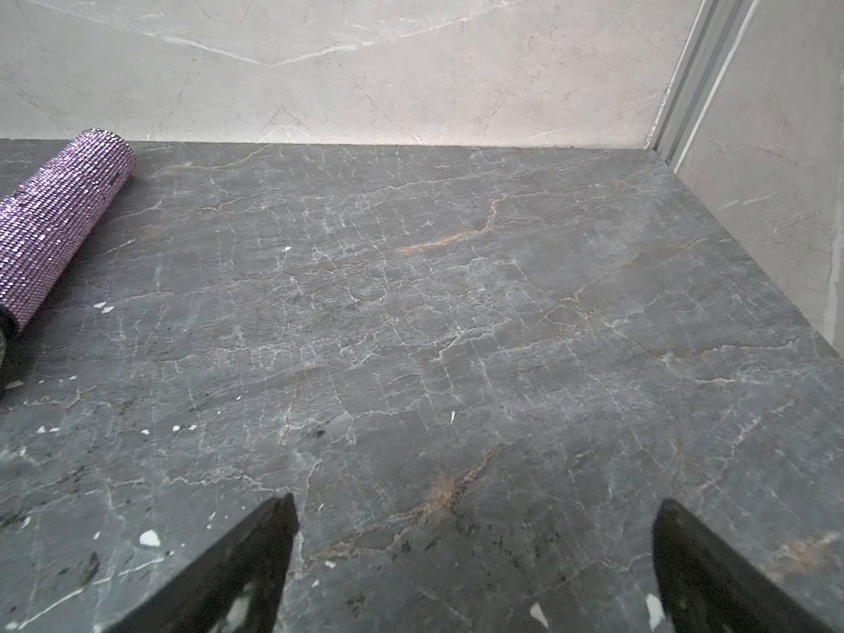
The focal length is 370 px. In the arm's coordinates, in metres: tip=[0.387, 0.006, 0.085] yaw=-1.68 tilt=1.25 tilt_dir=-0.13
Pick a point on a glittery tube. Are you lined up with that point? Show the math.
Glittery tube: at (50, 226)
Where the gripper would land if it went straight down: (456, 581)
Error right in the image ≈ -0.252 m
Error up in the image ≈ 0.160 m
Image right, in the arm's axes = (cos(yaw), sin(yaw)) = (cos(-1.68), sin(-1.68)) = (-0.109, -0.994)
Image up, in the arm's axes = (-sin(yaw), cos(yaw)) = (0.994, -0.109)
Move = error right * image right + error up * image up = -0.252 * (-0.109, -0.994) + 0.160 * (0.994, -0.109) = (0.187, 0.233) m
Goal = tip + move = (0.387, 0.006) + (0.187, 0.233) = (0.574, 0.239) m
Length of the move = sqrt(0.187^2 + 0.233^2) = 0.299 m
Lined up (within 0.02 m)? 0.299 >= 0.02, so no
